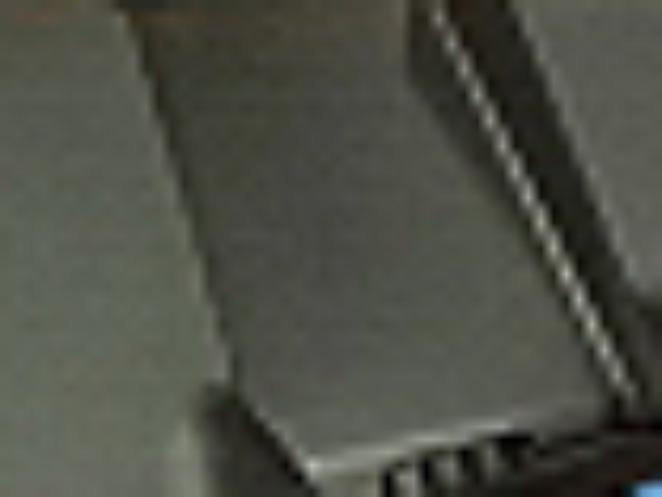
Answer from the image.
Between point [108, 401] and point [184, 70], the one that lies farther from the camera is point [184, 70].
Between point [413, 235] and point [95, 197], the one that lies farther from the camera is point [413, 235].
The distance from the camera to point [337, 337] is 20.0 inches.
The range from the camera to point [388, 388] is 19.9 inches.
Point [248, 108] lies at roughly 20.7 inches from the camera.
